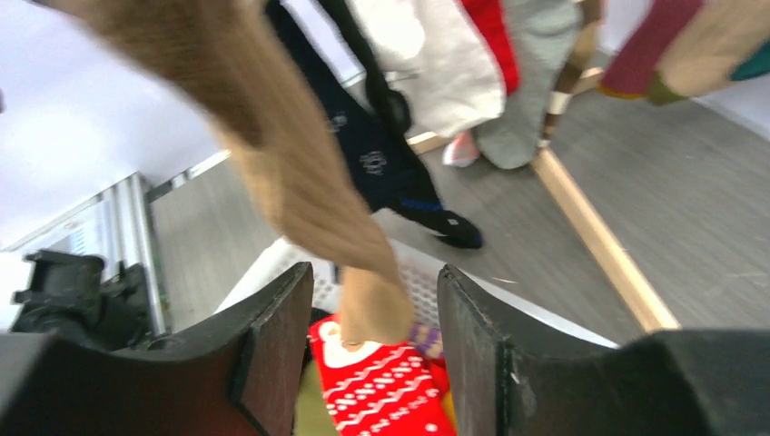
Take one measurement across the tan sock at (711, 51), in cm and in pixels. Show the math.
True size ≈ 4.9 cm
Opposite edges: (684, 30), (734, 69)
Size in the image = √((734 - 684)² + (69 - 30)²) = 63 px
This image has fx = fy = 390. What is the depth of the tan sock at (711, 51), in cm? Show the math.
Distance = focal length · true size / size in the image = 390 · 4.9 / 63 = 30.3 cm
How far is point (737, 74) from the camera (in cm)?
31.3
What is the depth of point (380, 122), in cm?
26.6
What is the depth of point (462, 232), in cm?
40.9
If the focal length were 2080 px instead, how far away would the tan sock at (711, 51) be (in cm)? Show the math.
Distance = focal length · true size / size in the image = 2080 · 4.9 / 63 = 161.8 cm
